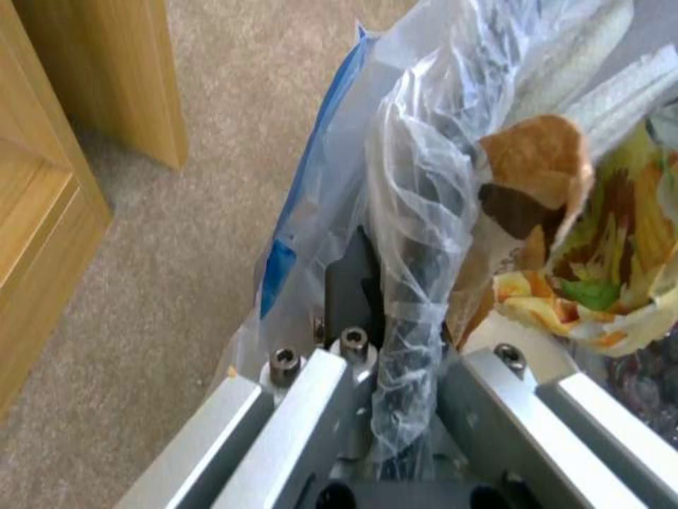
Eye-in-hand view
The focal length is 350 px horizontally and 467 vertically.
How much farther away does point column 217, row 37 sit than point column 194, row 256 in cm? 13.5
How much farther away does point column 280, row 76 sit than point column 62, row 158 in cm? 24.8
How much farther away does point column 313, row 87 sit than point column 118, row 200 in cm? 14.9
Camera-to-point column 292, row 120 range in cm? 54.9
